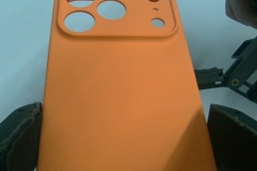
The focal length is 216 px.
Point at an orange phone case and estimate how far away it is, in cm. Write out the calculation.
Location: (124, 117)
Edge pixels: (44, 102), (200, 102)
Apparent size = 200 − 44 = 156 px
Physical size ≈ 7.3 cm
Distance = focal length × physical size / apparent size = 216 × 7.3 / 156 = 10.1 cm
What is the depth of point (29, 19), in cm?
27.1
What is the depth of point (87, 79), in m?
0.105
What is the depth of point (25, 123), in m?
0.079
